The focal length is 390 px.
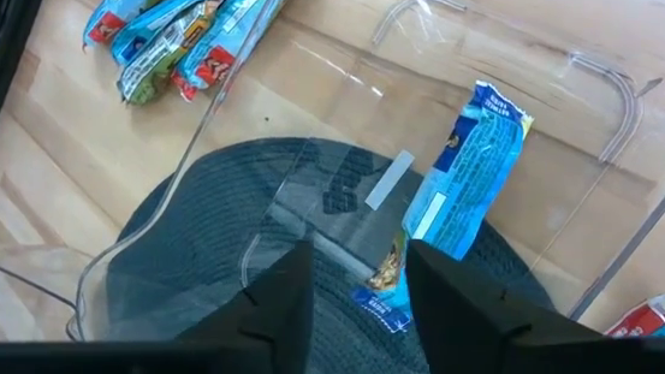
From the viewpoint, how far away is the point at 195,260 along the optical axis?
0.947 ft

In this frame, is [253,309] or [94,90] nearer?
[253,309]

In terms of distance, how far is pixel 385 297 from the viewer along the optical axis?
0.654 feet

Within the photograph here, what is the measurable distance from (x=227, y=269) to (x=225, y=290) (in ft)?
0.05

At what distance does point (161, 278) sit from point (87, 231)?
103 millimetres

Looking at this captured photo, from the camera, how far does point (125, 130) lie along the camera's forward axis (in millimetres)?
333

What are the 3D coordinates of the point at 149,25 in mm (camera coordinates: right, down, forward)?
(-134, -118, 286)

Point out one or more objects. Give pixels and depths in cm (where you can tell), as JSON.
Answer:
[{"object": "clear tray", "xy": [622, 113]}, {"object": "blue granola bar", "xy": [468, 173], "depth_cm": 18.7}]

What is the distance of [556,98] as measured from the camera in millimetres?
200

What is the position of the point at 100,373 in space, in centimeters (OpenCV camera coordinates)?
(-2.0, 1.6, 3.3)

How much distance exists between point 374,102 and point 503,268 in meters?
0.12

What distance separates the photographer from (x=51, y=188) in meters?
0.37

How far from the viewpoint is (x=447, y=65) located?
224 millimetres

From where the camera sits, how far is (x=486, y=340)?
0.212 ft

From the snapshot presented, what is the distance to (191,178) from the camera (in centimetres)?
29.5

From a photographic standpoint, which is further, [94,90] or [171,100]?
[94,90]

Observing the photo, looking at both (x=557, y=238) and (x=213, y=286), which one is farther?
(x=213, y=286)

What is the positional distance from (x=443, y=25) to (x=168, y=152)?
0.723ft
